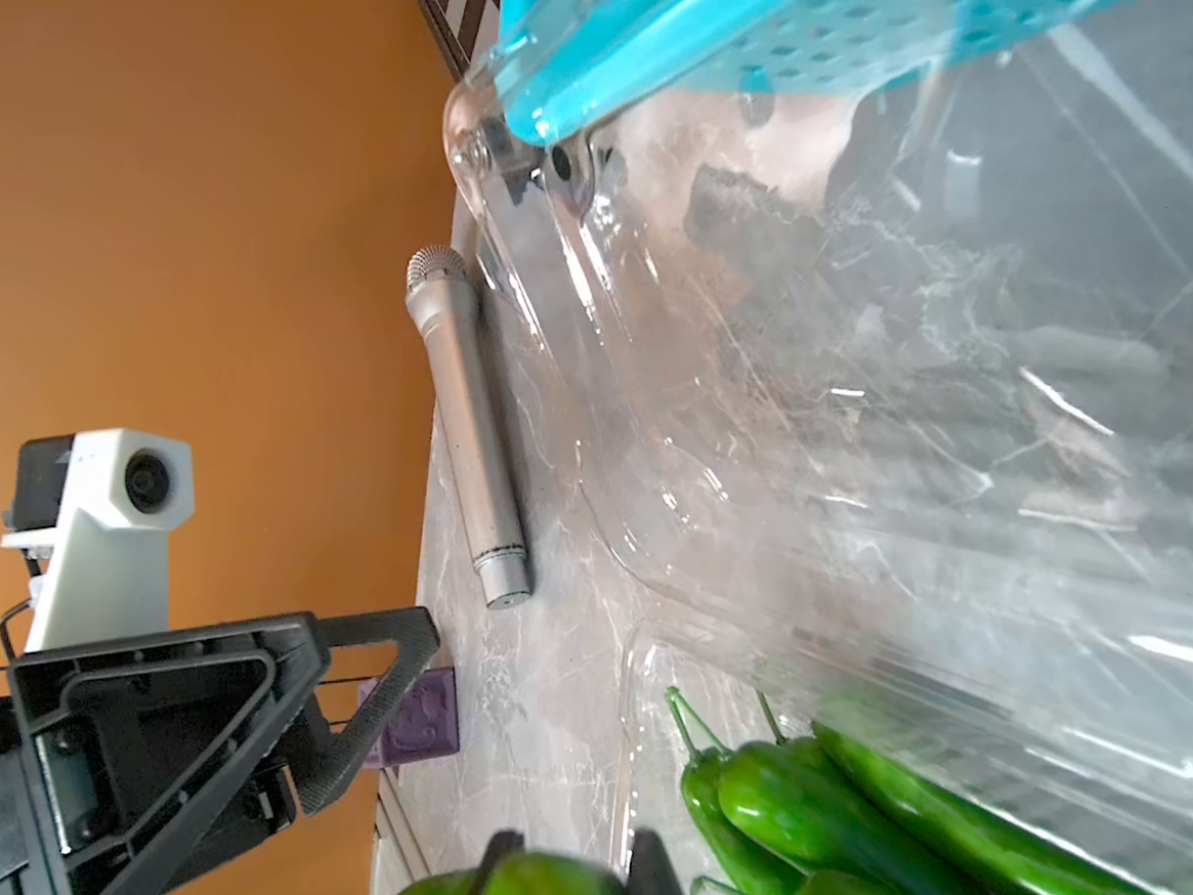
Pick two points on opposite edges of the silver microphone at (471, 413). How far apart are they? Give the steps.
Real size: about 22.5 cm
Edges: (429, 247), (520, 602)
Size in pixels = sqrt((520 - 429)^2 + (602 - 247)^2) = 366 px
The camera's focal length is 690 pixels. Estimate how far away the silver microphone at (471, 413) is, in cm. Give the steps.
Depth = focal length * real size / size in pixels = 690 * 22.5 / 366 = 42.4 cm
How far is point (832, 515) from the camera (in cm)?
21.6
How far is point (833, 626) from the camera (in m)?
0.213
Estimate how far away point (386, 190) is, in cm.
53.5
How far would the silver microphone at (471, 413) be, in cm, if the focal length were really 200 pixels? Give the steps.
Depth = focal length * real size / size in pixels = 200 * 22.5 / 366 = 12.3 cm
